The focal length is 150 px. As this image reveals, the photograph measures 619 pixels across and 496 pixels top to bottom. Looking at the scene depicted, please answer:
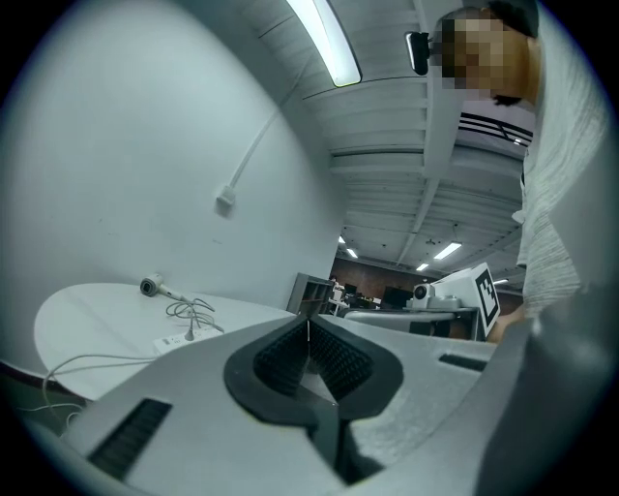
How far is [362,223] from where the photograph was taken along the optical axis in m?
3.539

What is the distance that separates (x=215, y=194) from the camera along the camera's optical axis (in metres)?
0.699

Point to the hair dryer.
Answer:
(150,286)

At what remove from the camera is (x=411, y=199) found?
2091 millimetres

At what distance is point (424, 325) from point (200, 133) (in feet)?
3.359

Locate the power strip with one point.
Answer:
(179, 341)

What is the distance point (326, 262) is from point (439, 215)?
2299 mm

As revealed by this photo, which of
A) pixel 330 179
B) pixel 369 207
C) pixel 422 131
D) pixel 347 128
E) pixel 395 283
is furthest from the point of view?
pixel 395 283

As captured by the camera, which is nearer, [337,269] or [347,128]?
[347,128]

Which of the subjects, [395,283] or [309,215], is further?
[395,283]

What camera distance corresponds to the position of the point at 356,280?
4.649m

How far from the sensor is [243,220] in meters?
0.890

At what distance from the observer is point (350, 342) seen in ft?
0.221

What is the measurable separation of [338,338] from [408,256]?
18.136 feet

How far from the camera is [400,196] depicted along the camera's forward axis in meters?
2.139

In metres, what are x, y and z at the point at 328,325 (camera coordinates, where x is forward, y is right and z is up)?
(0.088, 0.012, -0.052)

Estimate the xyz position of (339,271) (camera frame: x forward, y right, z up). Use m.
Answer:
(4.821, 1.030, -0.850)

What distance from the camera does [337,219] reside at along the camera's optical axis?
2.265 metres

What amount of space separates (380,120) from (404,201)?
5.046ft
